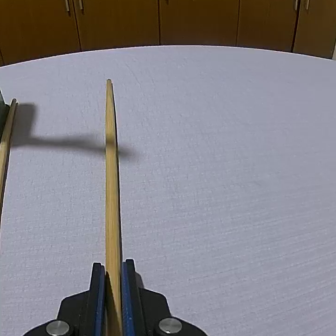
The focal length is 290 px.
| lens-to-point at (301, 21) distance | 1.4 meters |
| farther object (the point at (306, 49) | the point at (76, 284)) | the point at (306, 49) |
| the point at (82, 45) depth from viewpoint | 1.2 meters |
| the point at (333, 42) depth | 1.5 meters |
